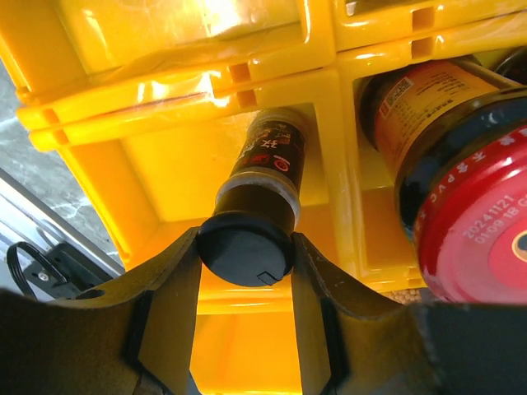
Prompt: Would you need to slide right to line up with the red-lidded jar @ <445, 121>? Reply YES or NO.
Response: YES

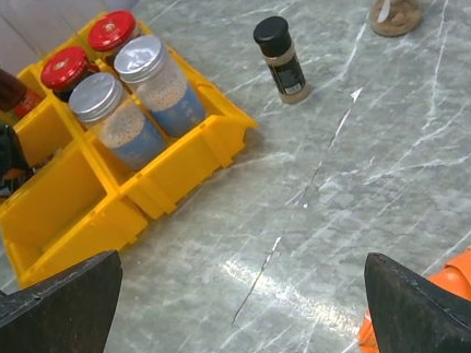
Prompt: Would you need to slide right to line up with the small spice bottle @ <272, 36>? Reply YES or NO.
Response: YES

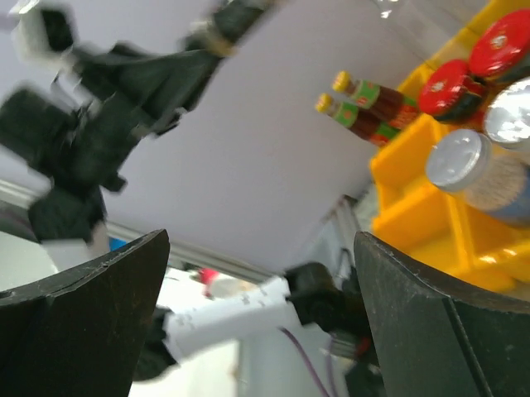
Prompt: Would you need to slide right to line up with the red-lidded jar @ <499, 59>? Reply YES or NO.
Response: YES

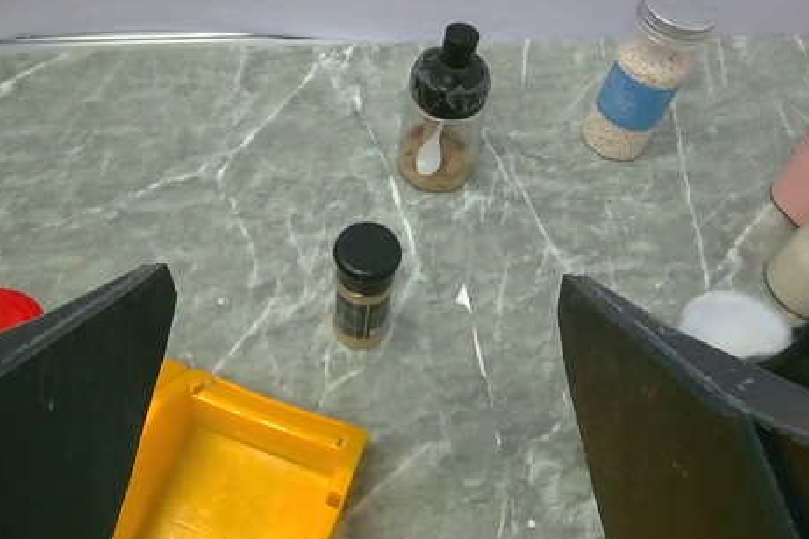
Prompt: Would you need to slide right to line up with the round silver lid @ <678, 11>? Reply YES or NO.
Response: YES

